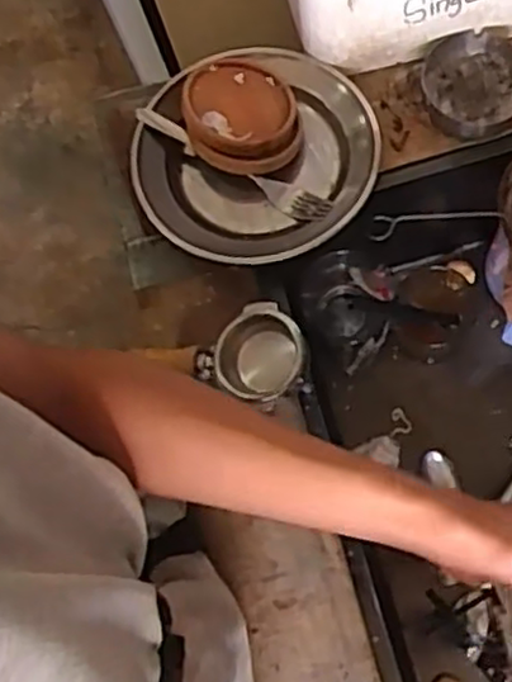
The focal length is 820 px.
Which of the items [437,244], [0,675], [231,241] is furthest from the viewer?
[437,244]

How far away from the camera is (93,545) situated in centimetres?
48.6

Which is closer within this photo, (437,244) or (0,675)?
(0,675)

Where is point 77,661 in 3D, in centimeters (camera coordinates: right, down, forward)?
(-7.2, 13.2, 38.0)

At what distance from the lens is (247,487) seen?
0.522 meters

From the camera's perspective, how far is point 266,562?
65.5cm

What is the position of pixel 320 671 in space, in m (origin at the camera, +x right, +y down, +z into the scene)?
(0.051, 0.240, 0.637)

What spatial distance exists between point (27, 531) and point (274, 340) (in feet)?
0.877

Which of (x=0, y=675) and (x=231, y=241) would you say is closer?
(x=0, y=675)

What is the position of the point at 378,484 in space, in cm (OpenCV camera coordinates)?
(7.6, 8.5, 50.4)

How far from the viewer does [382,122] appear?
2.431 feet

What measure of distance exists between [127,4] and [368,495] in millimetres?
626

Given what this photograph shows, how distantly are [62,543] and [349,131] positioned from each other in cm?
40.7

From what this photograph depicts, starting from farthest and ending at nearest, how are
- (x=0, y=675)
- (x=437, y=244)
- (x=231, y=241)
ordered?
(x=437, y=244), (x=231, y=241), (x=0, y=675)

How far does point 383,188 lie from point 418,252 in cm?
20.1

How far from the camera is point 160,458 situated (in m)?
0.522

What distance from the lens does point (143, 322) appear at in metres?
0.713

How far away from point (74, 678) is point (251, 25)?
797mm

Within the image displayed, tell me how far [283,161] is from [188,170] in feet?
0.310

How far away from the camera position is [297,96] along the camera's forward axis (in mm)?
741

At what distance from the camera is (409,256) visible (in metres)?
0.915

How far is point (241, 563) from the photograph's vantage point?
0.657 meters
